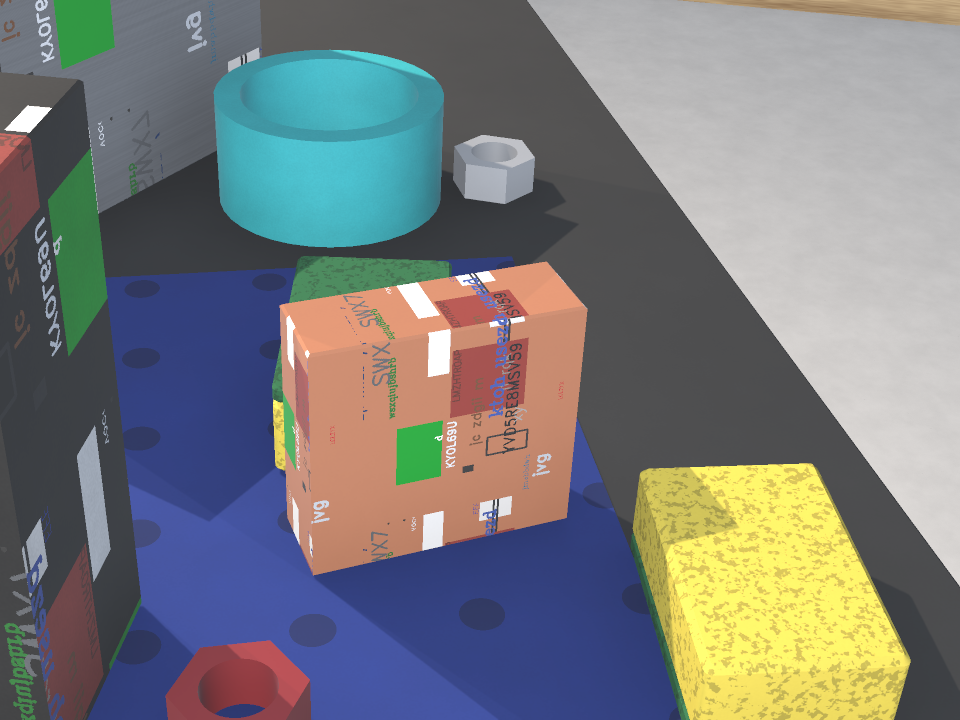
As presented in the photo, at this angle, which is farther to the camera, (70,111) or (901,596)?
(901,596)

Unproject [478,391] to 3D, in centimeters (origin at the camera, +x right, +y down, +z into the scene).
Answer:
(0.0, 0.9, 42.5)

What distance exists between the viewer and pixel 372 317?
413mm

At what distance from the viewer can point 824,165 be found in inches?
97.54

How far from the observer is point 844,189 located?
2.404 metres

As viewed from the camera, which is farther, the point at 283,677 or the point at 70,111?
the point at 283,677

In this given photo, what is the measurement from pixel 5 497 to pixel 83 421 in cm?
4.3

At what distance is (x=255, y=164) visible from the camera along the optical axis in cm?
59.8

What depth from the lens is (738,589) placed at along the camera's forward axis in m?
0.397

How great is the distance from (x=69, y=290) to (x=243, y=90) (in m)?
0.304

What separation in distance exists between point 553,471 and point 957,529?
1.345 meters

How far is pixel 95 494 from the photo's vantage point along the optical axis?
0.376 metres

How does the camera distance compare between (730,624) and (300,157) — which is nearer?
(730,624)

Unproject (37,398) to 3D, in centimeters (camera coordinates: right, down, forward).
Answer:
(-10.0, 0.9, 32.9)

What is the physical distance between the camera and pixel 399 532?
443 millimetres

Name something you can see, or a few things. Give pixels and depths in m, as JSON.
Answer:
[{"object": "nut", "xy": [493, 169], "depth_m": 0.641}]

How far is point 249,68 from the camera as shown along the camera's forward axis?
642 mm

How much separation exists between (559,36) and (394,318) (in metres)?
2.595
